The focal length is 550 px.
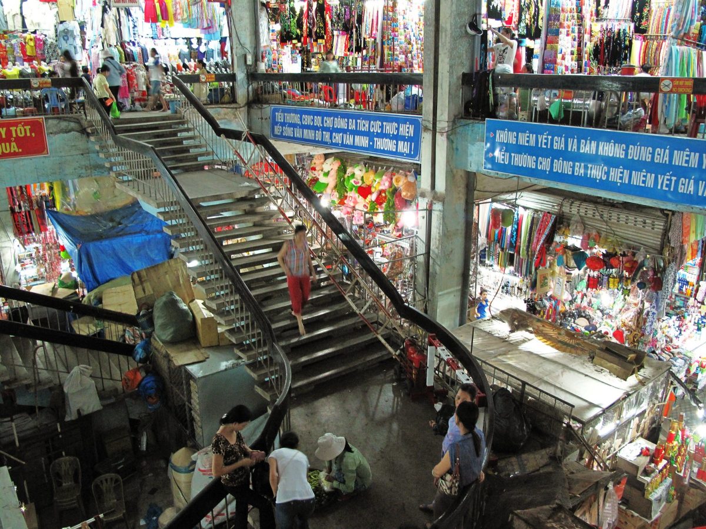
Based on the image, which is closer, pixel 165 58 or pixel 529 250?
pixel 529 250

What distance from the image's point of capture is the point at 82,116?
41.6ft

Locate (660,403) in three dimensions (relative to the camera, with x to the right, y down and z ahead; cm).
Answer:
(506, 228, 905)

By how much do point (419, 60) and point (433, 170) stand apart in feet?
22.0

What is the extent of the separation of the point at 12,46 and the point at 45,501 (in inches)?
481

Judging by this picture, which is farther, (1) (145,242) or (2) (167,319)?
(1) (145,242)

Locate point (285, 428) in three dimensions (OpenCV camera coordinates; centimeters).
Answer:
(-87, 212, 709)

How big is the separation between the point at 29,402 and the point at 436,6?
9943 millimetres

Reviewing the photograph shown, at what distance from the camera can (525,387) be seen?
7.61 m

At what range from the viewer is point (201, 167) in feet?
40.3

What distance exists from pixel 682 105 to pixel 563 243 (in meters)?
3.96

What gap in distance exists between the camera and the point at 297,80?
12688 millimetres

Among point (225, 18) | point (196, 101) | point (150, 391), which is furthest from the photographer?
point (225, 18)

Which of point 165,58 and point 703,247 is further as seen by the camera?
point 165,58

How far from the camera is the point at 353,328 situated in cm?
916

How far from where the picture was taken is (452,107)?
8969mm

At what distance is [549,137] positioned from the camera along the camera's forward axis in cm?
761

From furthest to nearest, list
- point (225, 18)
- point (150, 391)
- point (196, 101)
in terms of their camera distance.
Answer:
point (225, 18) > point (196, 101) > point (150, 391)

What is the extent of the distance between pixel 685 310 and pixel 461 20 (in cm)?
730

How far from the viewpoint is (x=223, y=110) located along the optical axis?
47.5ft

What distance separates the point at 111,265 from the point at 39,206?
456 centimetres

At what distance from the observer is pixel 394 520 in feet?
19.5

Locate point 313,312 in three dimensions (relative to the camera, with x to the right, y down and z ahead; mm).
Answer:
(-637, 790, 8969)
